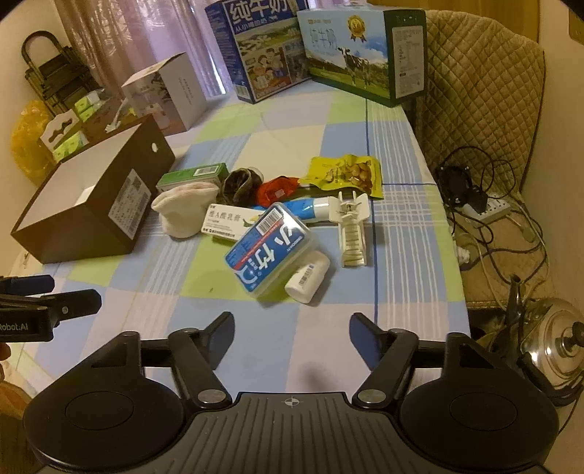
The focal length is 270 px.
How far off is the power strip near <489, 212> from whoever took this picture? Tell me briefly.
Roughly 59.0 cm from the viewpoint.
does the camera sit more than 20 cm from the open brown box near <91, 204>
Yep
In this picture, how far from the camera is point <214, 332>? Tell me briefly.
Maybe 10.1 cm.
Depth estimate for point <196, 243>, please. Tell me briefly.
34.4 cm from the camera.
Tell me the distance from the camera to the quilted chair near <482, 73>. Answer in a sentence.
It's 43.7 cm away.
